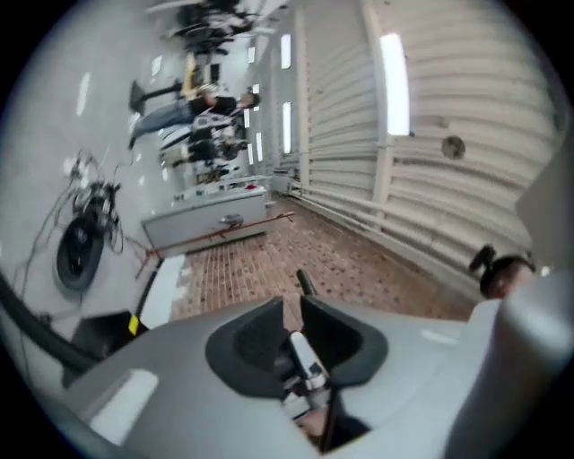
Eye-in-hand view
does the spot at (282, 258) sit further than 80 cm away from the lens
Yes

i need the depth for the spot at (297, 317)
77.6 cm

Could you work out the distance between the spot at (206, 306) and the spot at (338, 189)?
247.1 cm

